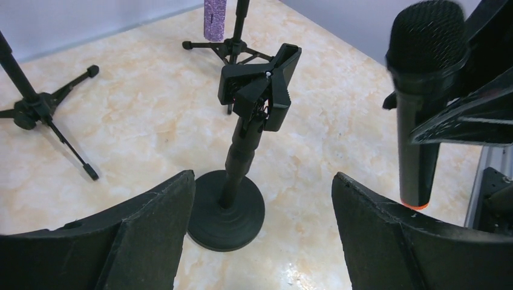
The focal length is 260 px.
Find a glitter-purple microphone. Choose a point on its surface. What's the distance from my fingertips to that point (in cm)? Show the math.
Where the fingertips would meet: pixel (260, 179), depth ≈ 14.9 cm
Glitter-purple microphone: pixel (216, 30), depth ≈ 47.8 cm
Ahead = object depth − fingertip depth = 47.8 − 14.9 = 32.9 cm
Right of the fingertips ≈ -8.2 cm
Down from the fingertips ≈ -23.0 cm
Total distance = √(ahead² + right² + down²) = √(32.9² + (-8.2)² + (-23.0)²) = 41.0 cm
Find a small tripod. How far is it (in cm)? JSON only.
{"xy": [34, 109], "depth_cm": 32.9}
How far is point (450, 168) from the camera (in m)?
0.502
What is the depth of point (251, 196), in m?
0.358
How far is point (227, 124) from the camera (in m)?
0.441
